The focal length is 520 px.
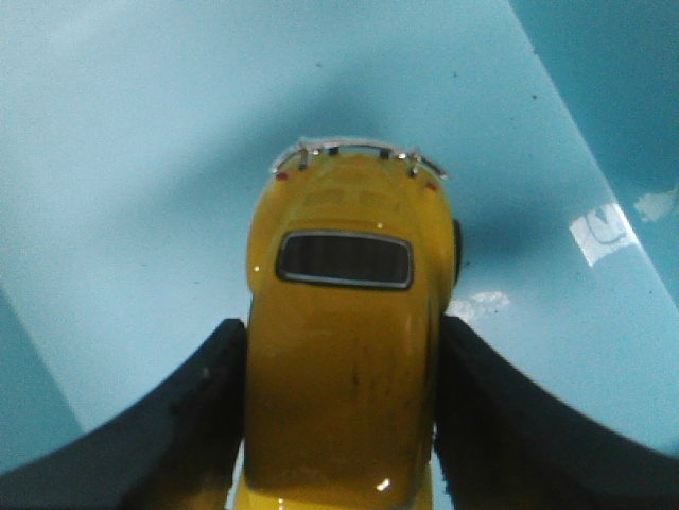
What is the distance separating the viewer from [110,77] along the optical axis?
195 millimetres

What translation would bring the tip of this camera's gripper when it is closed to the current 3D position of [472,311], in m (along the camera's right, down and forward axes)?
(0.049, -0.005, 0.075)

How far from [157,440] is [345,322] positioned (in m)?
0.038

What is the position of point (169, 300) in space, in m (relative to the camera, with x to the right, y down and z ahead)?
(-0.066, 0.025, 0.201)

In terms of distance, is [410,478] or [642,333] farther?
[642,333]

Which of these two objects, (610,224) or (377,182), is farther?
(610,224)

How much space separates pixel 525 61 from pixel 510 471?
0.505 ft

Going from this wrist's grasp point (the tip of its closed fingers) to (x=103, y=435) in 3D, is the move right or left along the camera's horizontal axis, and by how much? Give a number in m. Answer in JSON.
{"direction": "left", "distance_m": 0.030}

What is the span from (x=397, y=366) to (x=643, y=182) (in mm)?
124

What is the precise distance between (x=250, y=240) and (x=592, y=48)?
0.404 ft

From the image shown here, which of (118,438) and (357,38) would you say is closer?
(118,438)

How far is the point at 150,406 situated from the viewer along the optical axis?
76 millimetres

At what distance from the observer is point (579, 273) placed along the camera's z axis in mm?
187

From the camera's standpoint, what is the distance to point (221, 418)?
0.076 m

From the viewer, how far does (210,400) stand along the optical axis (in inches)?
3.11

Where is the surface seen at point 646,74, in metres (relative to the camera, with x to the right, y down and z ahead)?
(0.086, -0.044, 0.147)

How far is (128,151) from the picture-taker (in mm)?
197

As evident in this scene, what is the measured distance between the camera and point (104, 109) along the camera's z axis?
19.7 cm

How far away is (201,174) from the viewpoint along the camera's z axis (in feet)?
0.641

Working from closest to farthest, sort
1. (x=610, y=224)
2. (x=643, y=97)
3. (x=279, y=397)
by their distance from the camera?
(x=279, y=397) < (x=643, y=97) < (x=610, y=224)

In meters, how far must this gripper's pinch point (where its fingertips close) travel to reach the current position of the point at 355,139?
0.098

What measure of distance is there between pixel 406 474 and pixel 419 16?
151 mm

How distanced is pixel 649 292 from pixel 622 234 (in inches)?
0.90

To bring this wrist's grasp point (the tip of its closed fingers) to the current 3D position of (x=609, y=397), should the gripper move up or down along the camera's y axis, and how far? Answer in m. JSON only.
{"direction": "down", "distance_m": 0.026}

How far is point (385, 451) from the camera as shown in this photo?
0.298ft

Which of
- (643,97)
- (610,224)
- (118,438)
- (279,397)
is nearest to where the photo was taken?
(118,438)

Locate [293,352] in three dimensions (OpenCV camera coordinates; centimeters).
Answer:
(-0.8, 2.1, 9.3)
